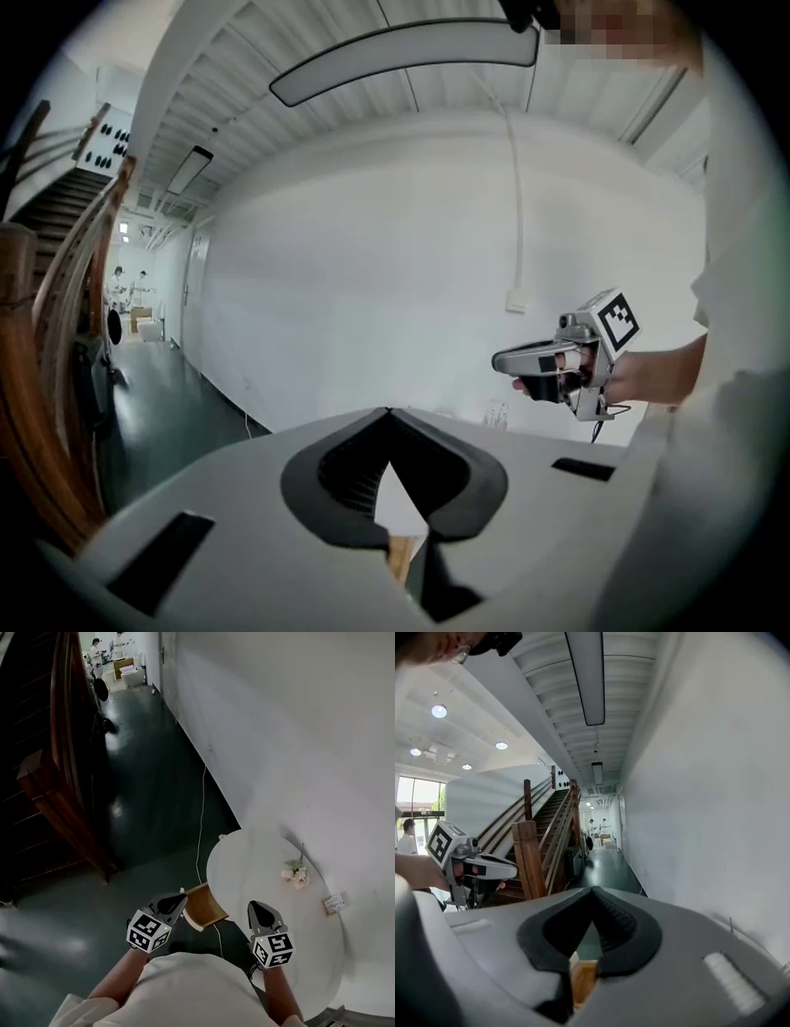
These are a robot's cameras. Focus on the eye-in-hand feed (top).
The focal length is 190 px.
1. Now find how far the surface at x=286, y=399 is from the surface at x=315, y=239.
Approx. 1.122 m
2. Please give distance of the surface at x=451, y=154 from the surface at x=535, y=408.
Approx. 1.414 m
3. how far away is the surface at x=286, y=399 from the camera in this shot
Approx. 1.168 m
4. Camera distance of the surface at x=451, y=154?
Approx. 0.841 m
5. Distance of the surface at x=312, y=212 relative to the surface at x=318, y=367?
Approx. 1.040 m
6. Need to know the nearer one: the surface at x=309, y=405 or the surface at x=535, y=408.
The surface at x=535, y=408
7. Say the depth of the surface at x=315, y=239.
Approx. 1.104 m
